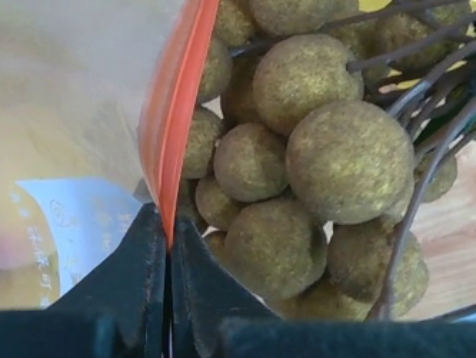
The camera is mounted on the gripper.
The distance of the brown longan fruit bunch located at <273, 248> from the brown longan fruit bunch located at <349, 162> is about 1.6 inches.
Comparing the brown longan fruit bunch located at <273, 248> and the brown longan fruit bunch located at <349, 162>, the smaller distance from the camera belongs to the brown longan fruit bunch located at <349, 162>.
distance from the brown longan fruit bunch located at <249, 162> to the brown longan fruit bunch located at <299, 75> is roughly 1.2 inches
